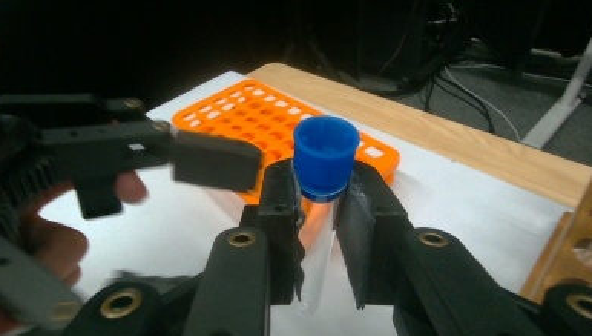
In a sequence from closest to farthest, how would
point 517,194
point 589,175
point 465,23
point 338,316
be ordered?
point 338,316
point 517,194
point 589,175
point 465,23

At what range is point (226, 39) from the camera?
1297 millimetres

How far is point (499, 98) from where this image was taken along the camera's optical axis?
154.8 centimetres

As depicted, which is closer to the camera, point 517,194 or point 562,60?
point 517,194

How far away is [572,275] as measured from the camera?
167mm

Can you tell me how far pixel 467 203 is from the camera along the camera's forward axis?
31.6 centimetres

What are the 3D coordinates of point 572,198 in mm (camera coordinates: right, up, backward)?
(269, -30, -331)

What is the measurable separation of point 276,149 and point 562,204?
263 mm

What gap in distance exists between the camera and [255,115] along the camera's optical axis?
1.236 feet

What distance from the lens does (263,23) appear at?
1.458m

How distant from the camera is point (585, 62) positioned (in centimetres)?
127.8

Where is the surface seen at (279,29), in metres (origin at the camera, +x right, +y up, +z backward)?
(-0.076, 0.647, -1.560)

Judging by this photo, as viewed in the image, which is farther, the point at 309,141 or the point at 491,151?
the point at 491,151

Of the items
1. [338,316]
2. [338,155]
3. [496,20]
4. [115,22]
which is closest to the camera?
[338,155]

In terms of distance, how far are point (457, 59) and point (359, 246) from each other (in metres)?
2.083

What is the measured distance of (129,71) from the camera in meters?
0.964

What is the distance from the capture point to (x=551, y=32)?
5.516ft

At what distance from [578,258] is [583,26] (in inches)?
78.93

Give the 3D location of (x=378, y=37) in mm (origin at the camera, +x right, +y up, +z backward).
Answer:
(360, 574, -1478)

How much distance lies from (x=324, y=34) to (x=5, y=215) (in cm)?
157.6

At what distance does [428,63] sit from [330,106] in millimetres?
1364

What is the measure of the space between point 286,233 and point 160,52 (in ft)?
3.725

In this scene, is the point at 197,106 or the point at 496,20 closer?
the point at 197,106
